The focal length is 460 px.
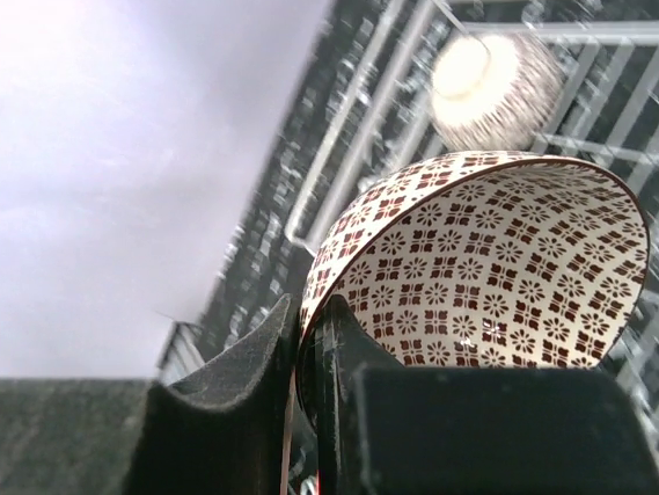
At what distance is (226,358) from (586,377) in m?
0.068

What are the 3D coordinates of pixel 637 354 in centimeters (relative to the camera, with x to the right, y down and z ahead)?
(21.8, 7.5, 31.6)

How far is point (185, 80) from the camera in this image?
67.0 cm

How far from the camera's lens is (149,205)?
72.1cm

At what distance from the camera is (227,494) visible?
0.058 meters

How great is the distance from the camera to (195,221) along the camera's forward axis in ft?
2.523

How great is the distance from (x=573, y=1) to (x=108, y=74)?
56.6 centimetres

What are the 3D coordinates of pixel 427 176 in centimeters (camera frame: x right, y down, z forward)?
(2.8, -2.0, 12.7)

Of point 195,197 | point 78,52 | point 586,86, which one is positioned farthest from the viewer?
point 195,197

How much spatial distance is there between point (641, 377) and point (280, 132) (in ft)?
2.026

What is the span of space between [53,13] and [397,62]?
17.06 inches

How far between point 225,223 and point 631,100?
2.010ft

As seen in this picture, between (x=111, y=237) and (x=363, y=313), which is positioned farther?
(x=111, y=237)

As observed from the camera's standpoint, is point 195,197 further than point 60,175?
Yes

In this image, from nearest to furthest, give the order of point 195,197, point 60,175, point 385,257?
1. point 385,257
2. point 60,175
3. point 195,197

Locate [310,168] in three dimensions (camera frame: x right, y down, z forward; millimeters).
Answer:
(-27, -116, 677)

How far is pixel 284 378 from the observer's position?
103 mm

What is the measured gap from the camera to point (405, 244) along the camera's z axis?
0.174m

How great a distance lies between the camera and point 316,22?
73.0 centimetres

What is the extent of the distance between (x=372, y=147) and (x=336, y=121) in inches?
4.02

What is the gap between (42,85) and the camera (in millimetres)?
587

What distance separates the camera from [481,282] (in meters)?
0.185

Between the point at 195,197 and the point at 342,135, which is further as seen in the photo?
the point at 195,197
